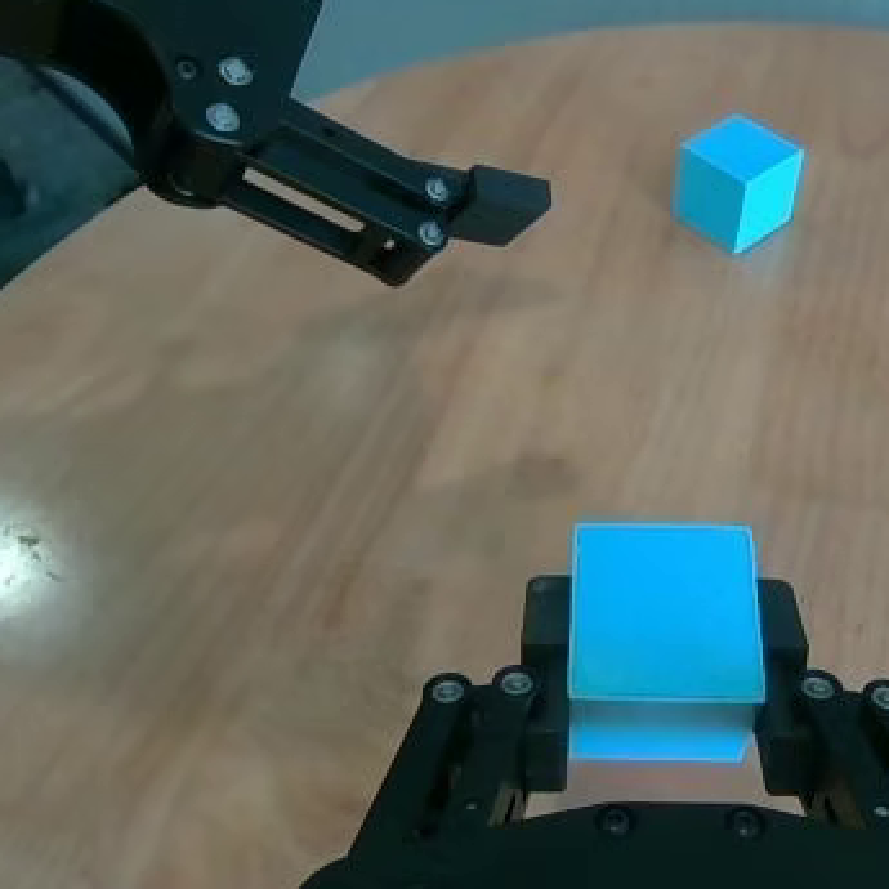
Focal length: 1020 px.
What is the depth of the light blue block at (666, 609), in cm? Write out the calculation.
Actual span: about 3.7 cm
Opposite edges: (666, 524), (666, 758)
Span in the image = 758 - 524 = 234 px
Depth = focal length * actual span / span in the image = 1020 * 3.7 / 234 = 16.1 cm
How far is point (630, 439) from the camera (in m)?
0.290
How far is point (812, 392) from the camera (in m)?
0.306
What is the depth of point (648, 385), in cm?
30.6
